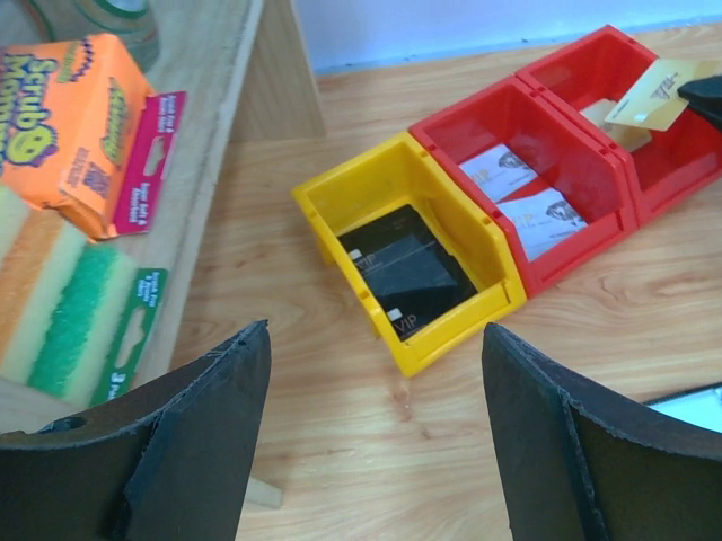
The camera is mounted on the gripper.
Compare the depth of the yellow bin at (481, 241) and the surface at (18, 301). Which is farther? That would be the yellow bin at (481, 241).
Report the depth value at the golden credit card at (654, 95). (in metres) Approximately 0.392 metres.
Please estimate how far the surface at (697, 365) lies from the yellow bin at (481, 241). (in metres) That's roughly 0.199 metres.
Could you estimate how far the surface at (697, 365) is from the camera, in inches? I'd say 14.7 inches.
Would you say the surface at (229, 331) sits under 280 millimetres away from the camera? nope
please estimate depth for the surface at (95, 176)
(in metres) 0.224 metres.
